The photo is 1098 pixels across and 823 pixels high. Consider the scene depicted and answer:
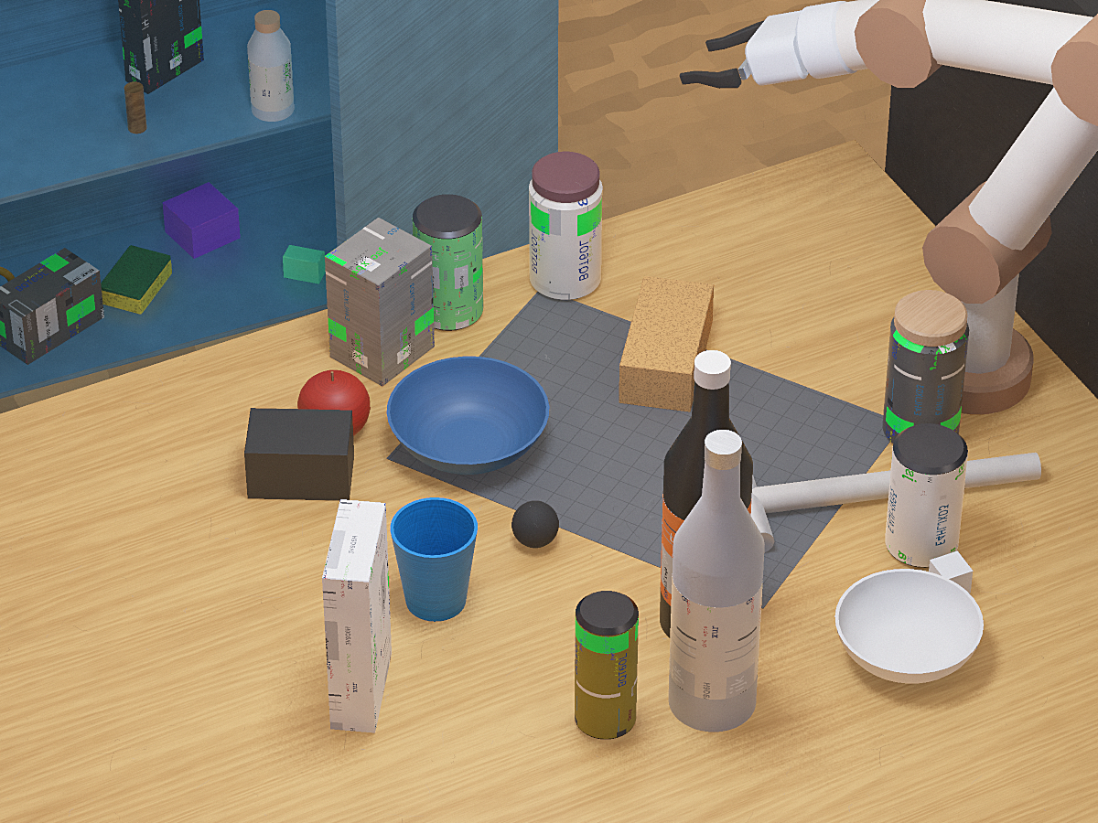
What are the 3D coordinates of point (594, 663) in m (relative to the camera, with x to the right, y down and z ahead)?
(0.038, 0.211, 3.102)

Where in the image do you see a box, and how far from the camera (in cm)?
(299, 454), 335.1 cm

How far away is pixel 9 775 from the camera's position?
313.4cm

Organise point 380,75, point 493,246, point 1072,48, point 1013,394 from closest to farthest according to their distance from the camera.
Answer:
point 1072,48 → point 1013,394 → point 380,75 → point 493,246

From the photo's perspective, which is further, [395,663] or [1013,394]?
[1013,394]

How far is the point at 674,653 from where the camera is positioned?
123.63 inches

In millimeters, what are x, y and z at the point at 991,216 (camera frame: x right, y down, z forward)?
(399, -176, 3338)

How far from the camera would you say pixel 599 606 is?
3.096 metres

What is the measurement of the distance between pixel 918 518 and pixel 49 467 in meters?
0.802

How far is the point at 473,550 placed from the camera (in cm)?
323.9

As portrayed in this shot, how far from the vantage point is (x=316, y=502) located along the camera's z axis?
3.387 metres

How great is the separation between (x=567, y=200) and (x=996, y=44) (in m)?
0.469

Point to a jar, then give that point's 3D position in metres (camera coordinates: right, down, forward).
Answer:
[925,362], at (0.341, -0.044, 3.355)

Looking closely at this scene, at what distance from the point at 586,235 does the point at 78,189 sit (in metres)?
1.353

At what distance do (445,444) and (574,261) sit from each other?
0.806 feet

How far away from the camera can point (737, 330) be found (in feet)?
11.707

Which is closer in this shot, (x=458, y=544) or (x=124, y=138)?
(x=458, y=544)

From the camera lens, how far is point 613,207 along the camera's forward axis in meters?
4.855

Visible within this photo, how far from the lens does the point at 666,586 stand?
126.88 inches
